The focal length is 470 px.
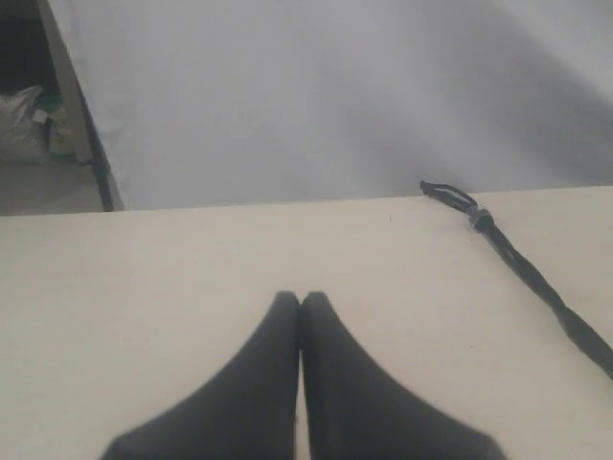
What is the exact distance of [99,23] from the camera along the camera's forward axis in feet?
2.344

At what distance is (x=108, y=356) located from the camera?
0.392m

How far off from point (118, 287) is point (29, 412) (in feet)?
0.489

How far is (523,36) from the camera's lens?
689 mm

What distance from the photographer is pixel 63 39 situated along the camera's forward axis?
2.376ft

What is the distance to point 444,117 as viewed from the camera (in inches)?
29.02

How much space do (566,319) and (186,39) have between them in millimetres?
611

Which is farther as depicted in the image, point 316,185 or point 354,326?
point 316,185

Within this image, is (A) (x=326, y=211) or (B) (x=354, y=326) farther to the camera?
(A) (x=326, y=211)

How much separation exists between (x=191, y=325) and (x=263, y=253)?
131 millimetres

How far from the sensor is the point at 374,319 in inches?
16.89

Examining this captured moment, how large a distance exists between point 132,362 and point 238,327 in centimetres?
9.0

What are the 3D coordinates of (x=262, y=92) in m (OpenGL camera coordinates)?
(-0.065, 0.180, -0.732)

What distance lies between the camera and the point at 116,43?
72.3cm

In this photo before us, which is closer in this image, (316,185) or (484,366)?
(484,366)

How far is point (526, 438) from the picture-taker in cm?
32.0

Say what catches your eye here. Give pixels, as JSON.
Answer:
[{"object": "cord", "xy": [522, 267]}]

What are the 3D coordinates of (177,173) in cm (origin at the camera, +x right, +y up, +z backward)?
(-21.4, 5.9, -79.5)
